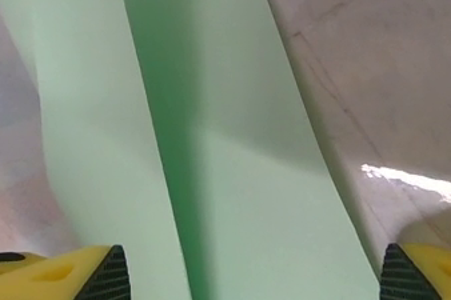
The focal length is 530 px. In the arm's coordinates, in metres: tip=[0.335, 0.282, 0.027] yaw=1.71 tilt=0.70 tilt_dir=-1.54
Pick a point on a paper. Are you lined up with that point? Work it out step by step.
Paper: at (282, 278)
Where the gripper would land, going straight down: (307, 226)
Error right in the image ~ -0.005 m
Error up in the image ~ -0.017 m
Image right, in the arm's axes = (cos(yaw), sin(yaw)) = (cos(1.71), sin(1.71)) = (-0.139, 0.990)
Image up, in the arm's axes = (-sin(yaw), cos(yaw)) = (-0.990, -0.139)
Move = error right * image right + error up * image up = -0.005 * (-0.139, 0.990) + (-0.017) * (-0.990, -0.139) = (0.018, -0.003) m
Target = tip + move = (0.335, 0.282) + (0.018, -0.003) = (0.353, 0.279) m
Distance to move = sqrt(0.018**2 + (-0.003)**2) = 0.018 m
Lined up (within 0.02 m)? 0.018 < 0.02, so yes
